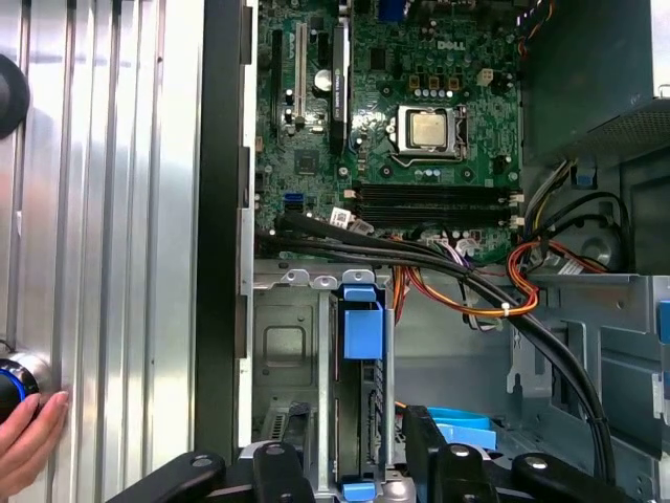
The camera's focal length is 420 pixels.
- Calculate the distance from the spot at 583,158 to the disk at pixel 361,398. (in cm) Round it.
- 30 centimeters
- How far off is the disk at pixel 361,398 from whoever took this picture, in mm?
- 225 millimeters
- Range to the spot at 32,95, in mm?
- 370 millimeters
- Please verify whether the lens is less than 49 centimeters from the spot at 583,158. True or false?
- true
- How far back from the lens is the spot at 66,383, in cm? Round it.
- 36 centimeters
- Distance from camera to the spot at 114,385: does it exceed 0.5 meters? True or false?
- false
